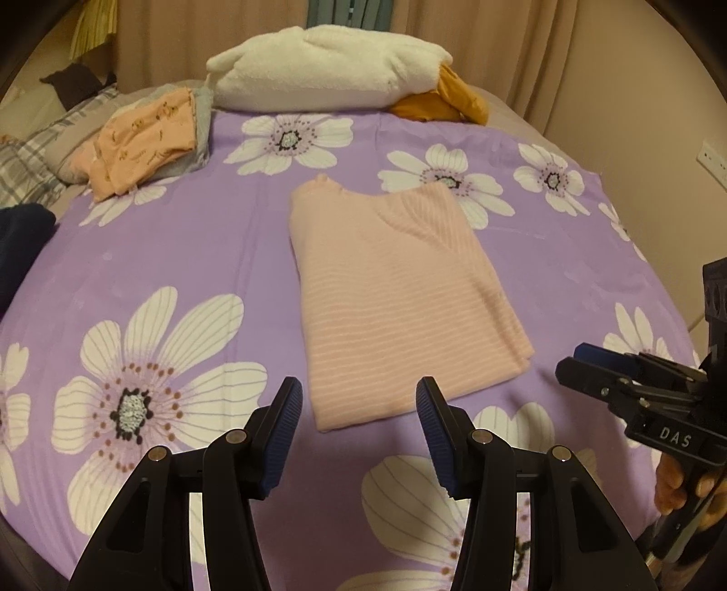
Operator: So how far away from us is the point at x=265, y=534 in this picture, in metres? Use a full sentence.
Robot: Measured from the camera, the point at x=265, y=534 is 0.129 metres away.
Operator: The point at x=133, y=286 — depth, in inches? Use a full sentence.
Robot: In camera coordinates, the point at x=133, y=286 has a depth of 9.3 inches.
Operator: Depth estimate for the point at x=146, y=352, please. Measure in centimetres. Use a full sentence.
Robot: In this image, the depth of the point at x=146, y=352 is roughly 19.5 centimetres.
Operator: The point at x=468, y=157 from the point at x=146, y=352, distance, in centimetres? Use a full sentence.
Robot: The point at x=468, y=157 and the point at x=146, y=352 sit about 61.0 centimetres from each other.
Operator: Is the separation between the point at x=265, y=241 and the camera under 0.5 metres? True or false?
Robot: true
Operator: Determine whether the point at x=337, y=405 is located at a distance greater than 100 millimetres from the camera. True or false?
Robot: true
